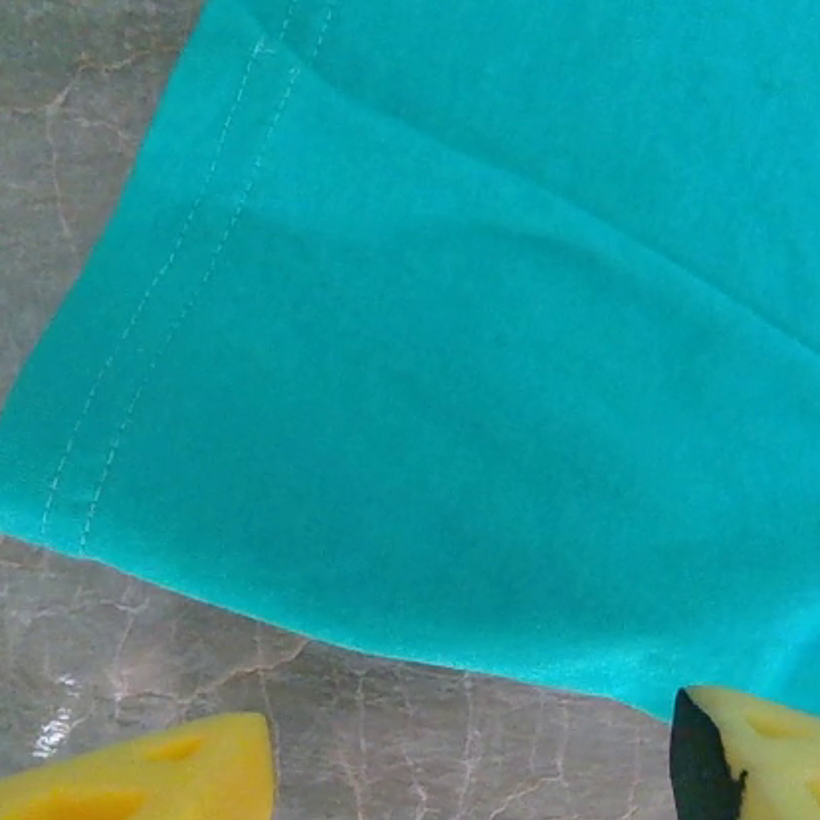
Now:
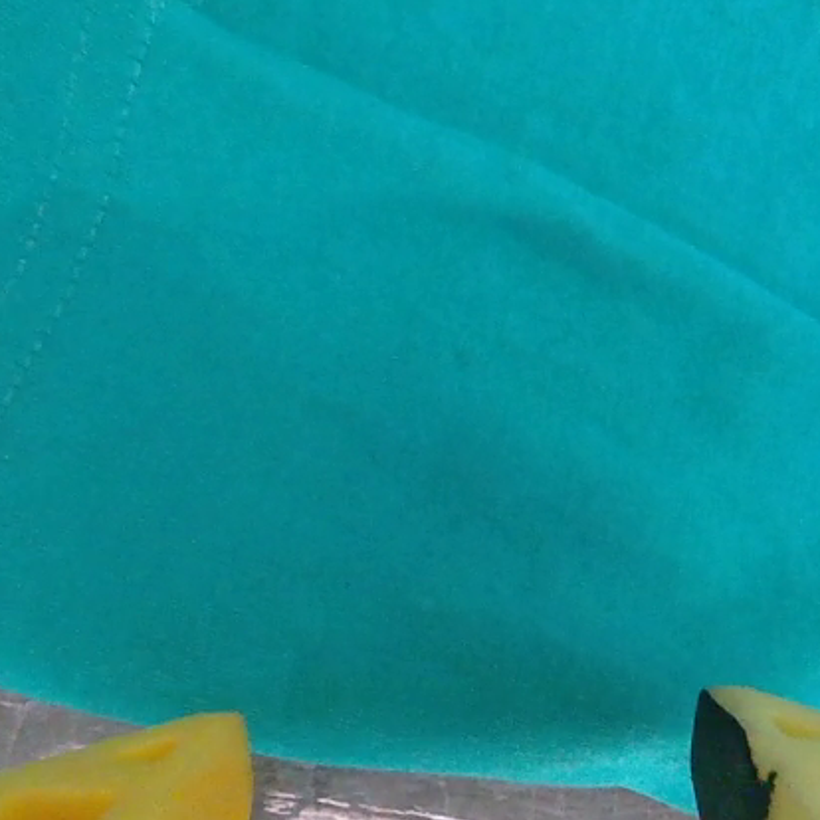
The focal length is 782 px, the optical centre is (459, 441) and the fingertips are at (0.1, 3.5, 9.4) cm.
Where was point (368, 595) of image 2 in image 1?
[419, 519]
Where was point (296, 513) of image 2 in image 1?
[366, 454]
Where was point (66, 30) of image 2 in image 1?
[228, 87]
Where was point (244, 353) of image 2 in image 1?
[334, 329]
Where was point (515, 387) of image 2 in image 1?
[539, 365]
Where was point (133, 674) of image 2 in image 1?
[242, 568]
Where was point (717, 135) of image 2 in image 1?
[694, 182]
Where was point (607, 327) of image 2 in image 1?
[609, 322]
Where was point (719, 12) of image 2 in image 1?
[696, 91]
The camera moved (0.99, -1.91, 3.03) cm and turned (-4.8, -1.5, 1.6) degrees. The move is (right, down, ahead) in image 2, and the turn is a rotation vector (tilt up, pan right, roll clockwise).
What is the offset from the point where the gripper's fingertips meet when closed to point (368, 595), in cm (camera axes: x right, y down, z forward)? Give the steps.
Match in image 1: (419, 519)
Lens distortion: small
Without the rotation = (419, 519) rotated by (4.8, 1.5, -1.6) degrees = (441, 454)
Parallax in y = 454 − 595 = -141 px
Pixels from centre = 454 − 441 = 13 px
Depth = (focal length × move down − pixels from centre × move ahead) / parallax = (782 × (-1.91) − 13 × 3.03) / (-141) = (-1493.62 − 39.39) / (-141) = -1533.01 / (-141) = 10.9 cm
Right of the camera = (x − centre x) × depth / focal length = (368 − 459) × 10.9 / 782 = -1.3 cm
Down from the camera = (y − centre y) × depth / focal length = (595 − 441) × 10.9 / 782 = 2.1 cm
Offset = (right, down, depth) − fingertips = (-1.3, 2.1, 10.9) − (0.1, 3.5, 9.4) = (-1.4, -1.4, 1.5) cm
Between the fingers? no
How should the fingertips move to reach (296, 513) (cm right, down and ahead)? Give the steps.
Match in image 1: (366, 454)
Lens distortion: small
Without the rotation = (366, 454) rotated by (4.8, 1.5, -1.6) degrees = (386, 391)
Parallax in y = 391 − 513 = -122 px
Pixels from centre = 391 − 441 = -50 px
Depth = (focal length × move down − pixels from centre × move ahead) / parallax = (782 × (-1.91) − (-50) × 3.03) / (-122) = (-1493.62 − (-151.5)) / (-122) = -1342.12 / (-122) = 11.0 cm
Right of the camera = (x − centre x) × depth / focal length = (296 − 459) × 11.0 / 782 = -2.3 cm
Down from the camera = (y − centre y) × depth / focal length = (513 − 441) × 11.0 / 782 = 1.0 cm
Offset = (right, down, depth) − fingertips = (-2.3, 1.0, 11.0) − (0.1, 3.5, 9.4) = (-2.4, -2.5, 1.6) cm
Between the fingers? no
